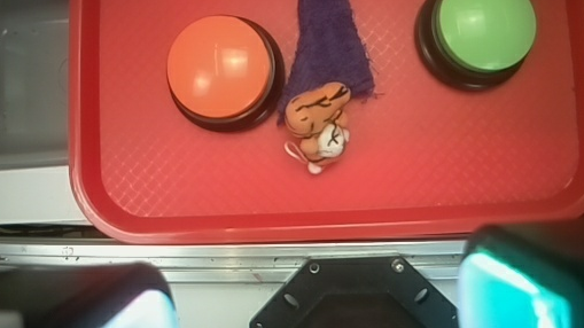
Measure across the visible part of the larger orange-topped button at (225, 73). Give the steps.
True size: about 8.2 cm
Edge pixels: (166, 73), (283, 73)
Size in the image = 283 - 166 = 117 px
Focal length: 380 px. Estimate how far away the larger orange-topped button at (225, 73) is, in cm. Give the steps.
Depth = focal length * true size / size in the image = 380 * 8.2 / 117 = 26.6 cm
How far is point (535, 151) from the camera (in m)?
0.294
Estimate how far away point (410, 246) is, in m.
0.286
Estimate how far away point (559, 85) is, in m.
0.298
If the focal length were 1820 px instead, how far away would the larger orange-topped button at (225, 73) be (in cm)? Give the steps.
Depth = focal length * true size / size in the image = 1820 * 8.2 / 117 = 127.6 cm
